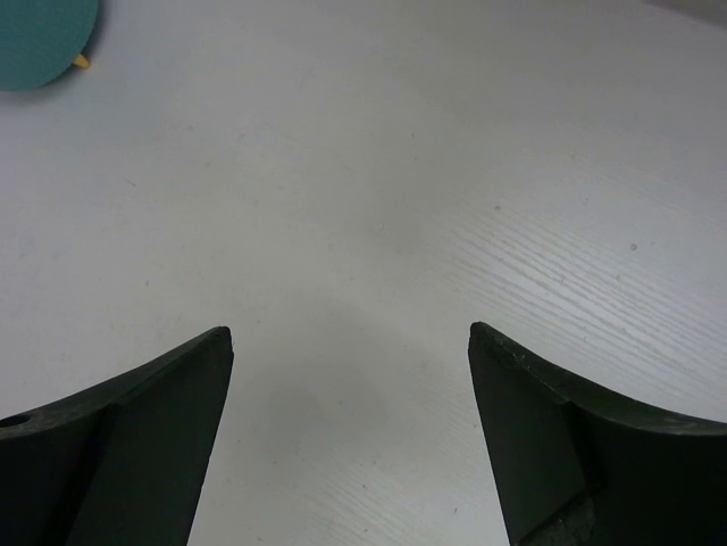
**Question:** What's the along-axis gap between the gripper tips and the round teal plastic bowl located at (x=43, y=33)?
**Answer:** Around 27.0 centimeters.

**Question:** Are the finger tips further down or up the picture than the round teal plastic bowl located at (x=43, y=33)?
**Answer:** Down.

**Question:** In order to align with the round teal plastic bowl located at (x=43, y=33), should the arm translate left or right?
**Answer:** Left.

